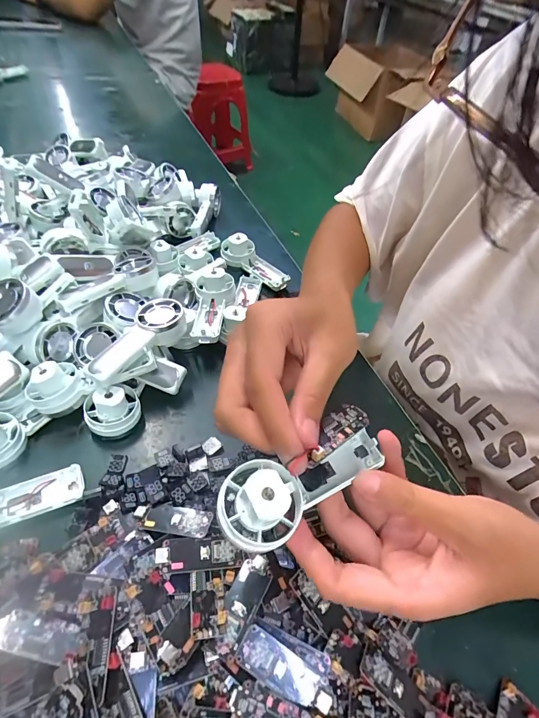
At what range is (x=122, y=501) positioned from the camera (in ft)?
0.82

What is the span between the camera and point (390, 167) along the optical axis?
0.33 m

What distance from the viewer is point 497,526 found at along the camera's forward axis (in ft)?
0.56

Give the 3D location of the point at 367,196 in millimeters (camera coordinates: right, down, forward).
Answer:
(94, -156, 353)

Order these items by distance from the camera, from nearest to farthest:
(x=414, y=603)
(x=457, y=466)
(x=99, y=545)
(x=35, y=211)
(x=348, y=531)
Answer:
(x=414, y=603)
(x=348, y=531)
(x=99, y=545)
(x=457, y=466)
(x=35, y=211)

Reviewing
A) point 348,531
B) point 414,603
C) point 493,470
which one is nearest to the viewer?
point 414,603

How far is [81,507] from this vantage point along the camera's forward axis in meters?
0.24

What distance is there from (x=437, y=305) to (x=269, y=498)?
0.705ft

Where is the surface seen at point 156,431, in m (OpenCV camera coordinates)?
(-0.090, 0.058, 0.292)

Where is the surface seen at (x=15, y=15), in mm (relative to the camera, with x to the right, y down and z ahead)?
(-722, -977, 1044)

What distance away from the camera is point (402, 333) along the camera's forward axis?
13.41 inches

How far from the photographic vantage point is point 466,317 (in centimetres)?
26.7

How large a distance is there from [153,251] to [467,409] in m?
0.33

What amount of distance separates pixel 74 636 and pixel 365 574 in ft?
0.51

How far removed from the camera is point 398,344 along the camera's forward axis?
343 mm

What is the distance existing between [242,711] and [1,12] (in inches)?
64.50

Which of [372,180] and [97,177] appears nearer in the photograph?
[372,180]

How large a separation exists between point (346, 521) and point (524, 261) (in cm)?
19.2

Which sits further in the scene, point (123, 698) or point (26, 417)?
point (26, 417)

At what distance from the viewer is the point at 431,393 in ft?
1.01

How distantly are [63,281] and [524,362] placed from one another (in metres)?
0.35

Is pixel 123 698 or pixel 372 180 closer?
pixel 123 698

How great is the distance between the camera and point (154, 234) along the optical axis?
39.7 centimetres
